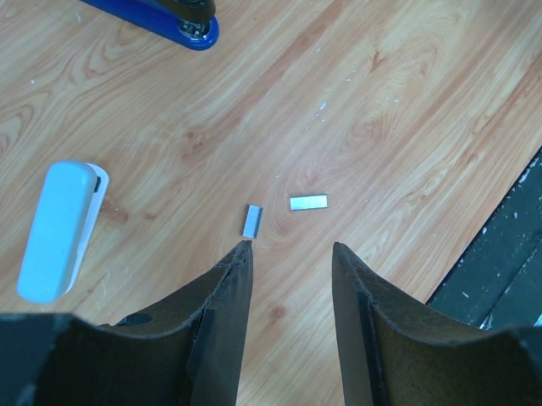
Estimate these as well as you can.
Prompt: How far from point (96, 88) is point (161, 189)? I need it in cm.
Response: 9.8 centimeters

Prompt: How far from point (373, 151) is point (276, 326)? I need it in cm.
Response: 19.1 centimeters

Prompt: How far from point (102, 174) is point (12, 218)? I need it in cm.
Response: 7.6 centimeters

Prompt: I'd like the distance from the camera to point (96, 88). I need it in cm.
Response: 31.2 centimeters

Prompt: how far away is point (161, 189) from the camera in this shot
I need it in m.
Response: 0.319 meters

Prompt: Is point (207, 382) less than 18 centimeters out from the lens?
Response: Yes

